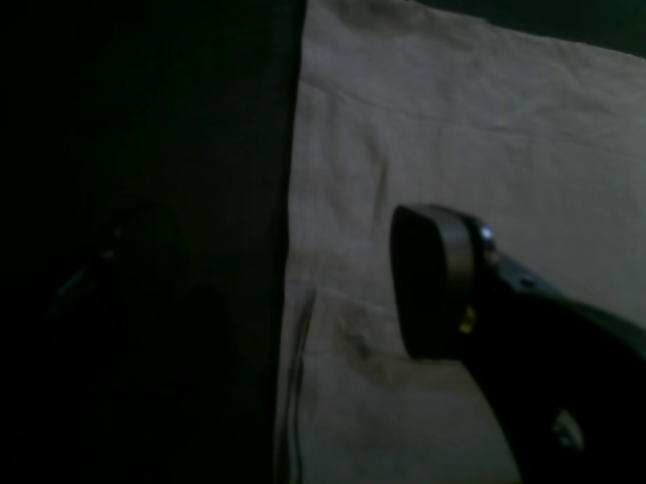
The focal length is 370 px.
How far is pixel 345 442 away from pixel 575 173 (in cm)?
27.4

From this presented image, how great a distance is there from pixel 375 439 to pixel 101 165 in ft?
0.788

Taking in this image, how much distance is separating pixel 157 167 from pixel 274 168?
7.1cm

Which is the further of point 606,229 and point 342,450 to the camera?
point 606,229

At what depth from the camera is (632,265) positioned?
0.324 meters

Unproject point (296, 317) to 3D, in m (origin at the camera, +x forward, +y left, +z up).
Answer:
(0.229, 0.017, -0.048)

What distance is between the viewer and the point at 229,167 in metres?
0.224

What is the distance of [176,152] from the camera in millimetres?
216

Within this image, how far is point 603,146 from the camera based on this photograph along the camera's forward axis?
0.323m

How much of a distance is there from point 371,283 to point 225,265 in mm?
96

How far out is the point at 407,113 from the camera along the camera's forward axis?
26.2cm

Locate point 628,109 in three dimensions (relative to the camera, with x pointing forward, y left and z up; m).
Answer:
(0.336, -0.262, 0.115)

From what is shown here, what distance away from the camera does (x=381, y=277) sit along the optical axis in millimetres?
247

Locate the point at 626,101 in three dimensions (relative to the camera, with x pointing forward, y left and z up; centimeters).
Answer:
(33.5, -26.0, 12.1)

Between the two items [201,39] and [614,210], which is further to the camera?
[614,210]

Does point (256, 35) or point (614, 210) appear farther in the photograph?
point (614, 210)

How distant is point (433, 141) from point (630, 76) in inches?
8.47

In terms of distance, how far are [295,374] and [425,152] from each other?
174mm

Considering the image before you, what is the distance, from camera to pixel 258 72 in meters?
0.233

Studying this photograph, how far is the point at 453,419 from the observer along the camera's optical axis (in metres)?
0.253

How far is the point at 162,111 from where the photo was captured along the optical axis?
0.216 m
